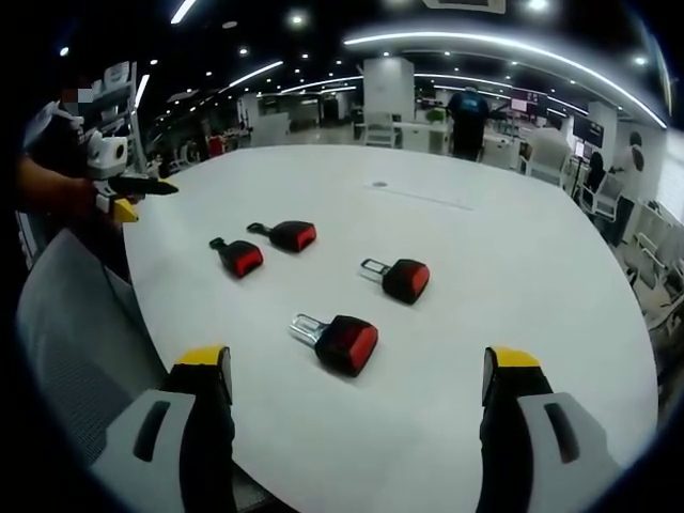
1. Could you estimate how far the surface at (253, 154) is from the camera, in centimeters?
133.0 centimeters.
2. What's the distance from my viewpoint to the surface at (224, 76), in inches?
151.3 inches.
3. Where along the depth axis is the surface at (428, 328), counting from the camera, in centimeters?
22.4 centimeters.
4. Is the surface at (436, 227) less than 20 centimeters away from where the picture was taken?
Nope.
